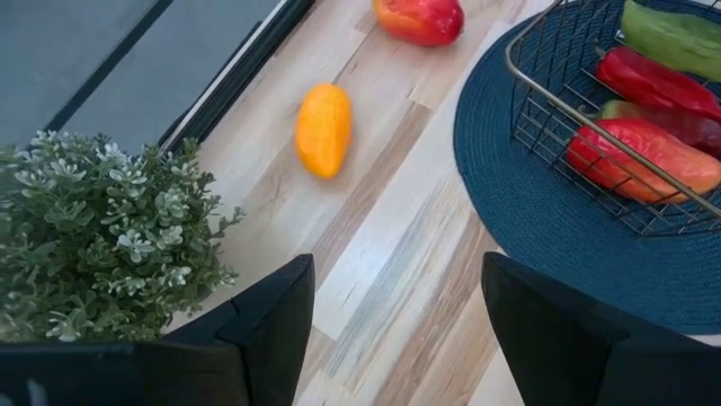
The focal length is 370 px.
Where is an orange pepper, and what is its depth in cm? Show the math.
Position in the image: (323, 114)
Edge pixels: (295, 130), (350, 130)
Apparent span = 350 − 295 = 55 px
Actual span ≈ 5.9 cm
Distance from the camera = focal length × actual span ÷ apparent span = 370 × 5.9 ÷ 55 = 39.7 cm
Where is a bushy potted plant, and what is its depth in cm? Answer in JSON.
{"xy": [110, 246], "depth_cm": 22.9}
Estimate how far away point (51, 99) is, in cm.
165.7
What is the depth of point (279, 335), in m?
0.075
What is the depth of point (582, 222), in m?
0.361
